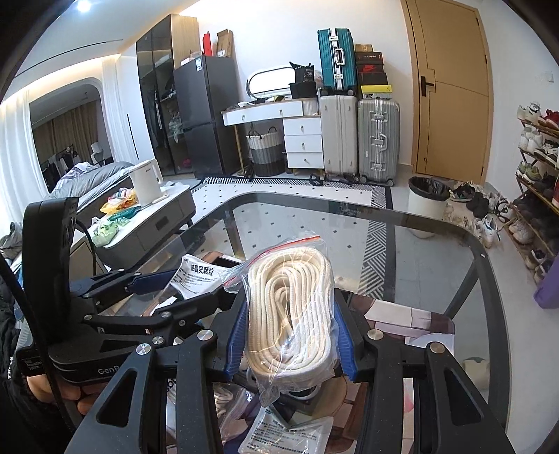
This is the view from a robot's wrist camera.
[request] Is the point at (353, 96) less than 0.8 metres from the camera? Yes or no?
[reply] no
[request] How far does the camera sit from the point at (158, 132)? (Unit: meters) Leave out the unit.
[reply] 2.23
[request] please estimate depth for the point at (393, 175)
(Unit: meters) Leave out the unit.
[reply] 1.61
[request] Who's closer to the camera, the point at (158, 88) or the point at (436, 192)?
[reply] point at (436, 192)
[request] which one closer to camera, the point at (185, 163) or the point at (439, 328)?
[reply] point at (439, 328)
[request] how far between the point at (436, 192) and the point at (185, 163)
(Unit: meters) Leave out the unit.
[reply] 2.74
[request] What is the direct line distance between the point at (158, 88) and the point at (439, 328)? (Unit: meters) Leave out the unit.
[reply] 3.21
